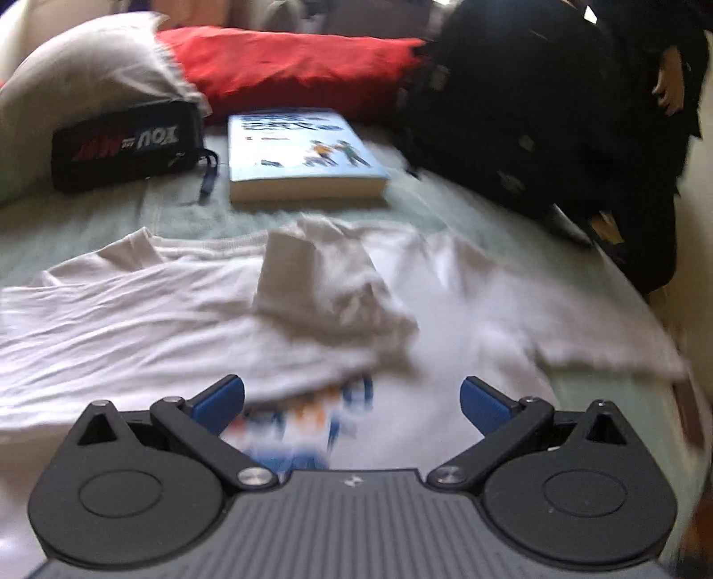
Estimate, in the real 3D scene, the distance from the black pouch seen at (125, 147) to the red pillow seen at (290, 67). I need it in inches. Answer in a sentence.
The segment joining the black pouch seen at (125, 147) and the red pillow seen at (290, 67) has a length of 14.8 inches.
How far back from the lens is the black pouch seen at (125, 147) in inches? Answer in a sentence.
From the lens, the black pouch seen at (125, 147) is about 11.9 inches away.
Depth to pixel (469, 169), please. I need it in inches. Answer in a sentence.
Relative to the camera, pixel (469, 169) sits at a depth of 19.2 inches.
